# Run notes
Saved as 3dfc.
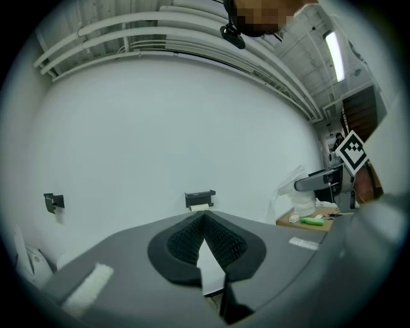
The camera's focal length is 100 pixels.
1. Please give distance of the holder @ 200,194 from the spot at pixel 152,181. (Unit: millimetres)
292
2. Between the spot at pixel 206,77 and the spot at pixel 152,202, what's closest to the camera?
spot at pixel 152,202
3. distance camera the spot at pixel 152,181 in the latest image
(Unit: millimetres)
521
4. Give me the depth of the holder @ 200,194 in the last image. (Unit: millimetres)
522
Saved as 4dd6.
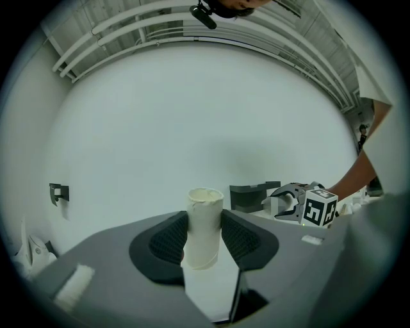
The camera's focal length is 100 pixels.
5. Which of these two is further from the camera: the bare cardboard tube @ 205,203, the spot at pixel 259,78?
spot at pixel 259,78
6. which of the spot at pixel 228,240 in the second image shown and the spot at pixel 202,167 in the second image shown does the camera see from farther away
spot at pixel 202,167 in the second image shown
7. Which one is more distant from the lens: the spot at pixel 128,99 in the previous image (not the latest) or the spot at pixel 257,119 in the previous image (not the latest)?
spot at pixel 257,119 in the previous image (not the latest)
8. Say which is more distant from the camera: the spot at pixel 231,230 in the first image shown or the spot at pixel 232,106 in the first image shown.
spot at pixel 232,106 in the first image shown
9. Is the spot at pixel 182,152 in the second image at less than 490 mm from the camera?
Yes
